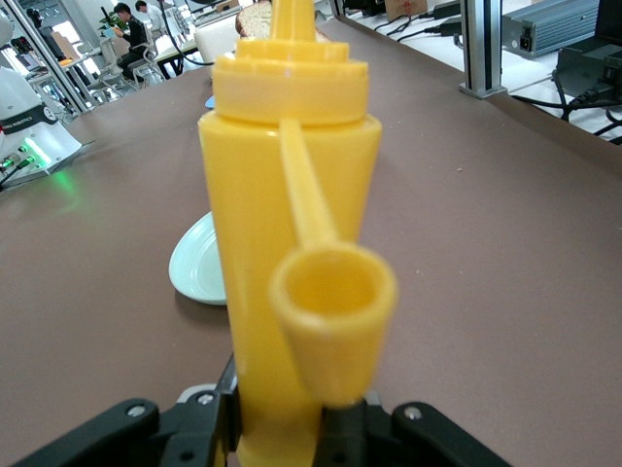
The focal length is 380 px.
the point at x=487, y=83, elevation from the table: 1.9 cm.
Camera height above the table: 25.6 cm.
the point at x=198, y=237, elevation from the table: 1.7 cm.
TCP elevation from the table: 11.8 cm.
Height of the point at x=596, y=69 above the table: 3.6 cm.
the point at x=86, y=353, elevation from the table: 0.0 cm.
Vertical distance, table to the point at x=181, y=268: 1.9 cm.
